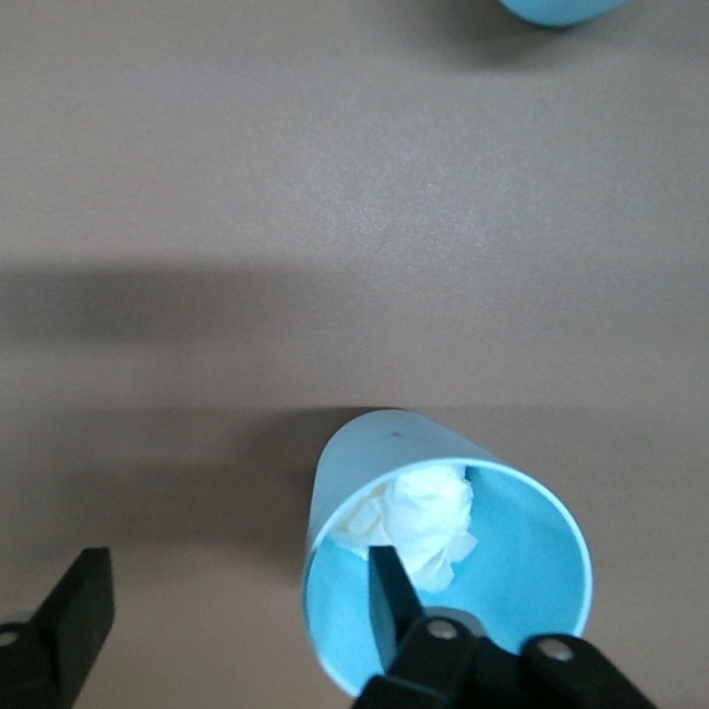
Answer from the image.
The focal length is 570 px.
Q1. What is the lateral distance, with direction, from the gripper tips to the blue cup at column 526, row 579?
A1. Right: 8.6 cm.

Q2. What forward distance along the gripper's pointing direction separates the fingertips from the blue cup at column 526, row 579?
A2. 0.5 cm.

